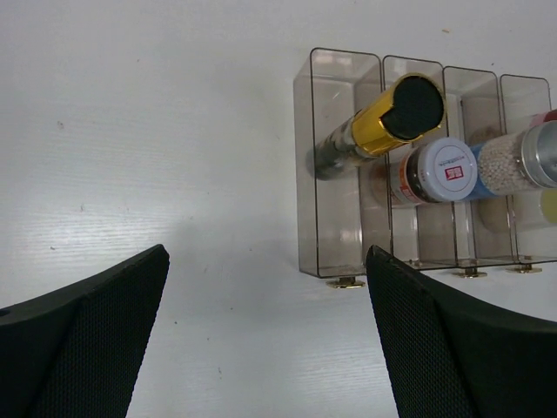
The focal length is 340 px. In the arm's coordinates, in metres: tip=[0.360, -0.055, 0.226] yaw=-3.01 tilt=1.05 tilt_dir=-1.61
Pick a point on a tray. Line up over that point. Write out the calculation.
Tray: at (335, 218)
Going straight down, the gripper lands at: (214, 256)
Offset right in the picture ~ 0.135 m
Offset up in the picture ~ 0.045 m
Picture right, in the arm's axes = (cos(yaw), sin(yaw)) = (cos(-3.01), sin(-3.01)) = (-0.991, -0.131)
Picture up, in the arm's axes = (-sin(yaw), cos(yaw)) = (0.131, -0.991)
Move = offset right * picture right + offset up * picture up = 0.135 * (-0.991, -0.131) + 0.045 * (0.131, -0.991) = (-0.128, -0.062) m
Target = tip + move = (0.360, -0.055) + (-0.128, -0.062) = (0.232, -0.117) m
Length of the move = sqrt((-0.128)**2 + (-0.062)**2) = 0.142 m
Lined up before the move (within 0.02 m)? 0.142 >= 0.02, so no
